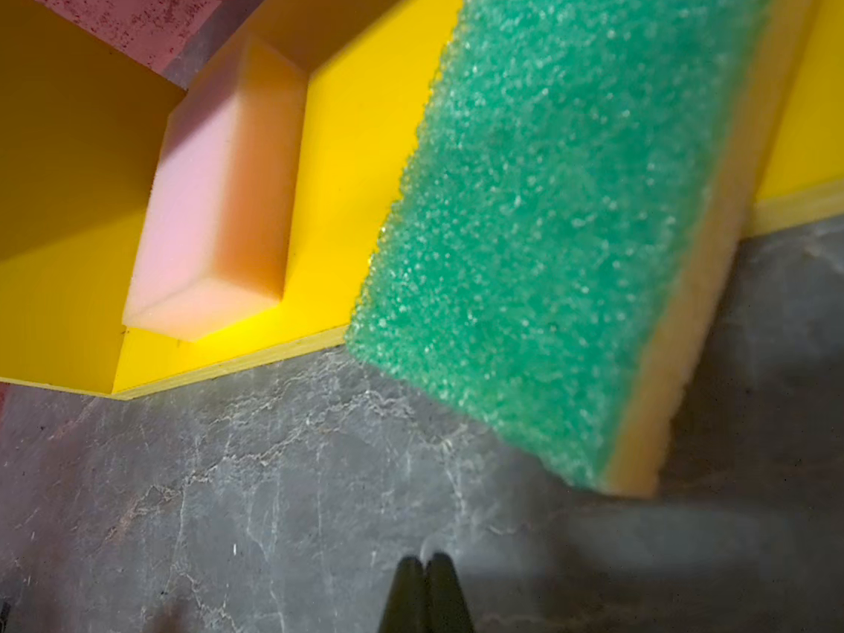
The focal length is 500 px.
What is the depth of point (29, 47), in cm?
27.8
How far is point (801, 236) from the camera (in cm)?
9.1
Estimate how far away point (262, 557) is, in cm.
17.0
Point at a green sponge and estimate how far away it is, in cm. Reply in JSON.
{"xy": [542, 289], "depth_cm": 9.3}
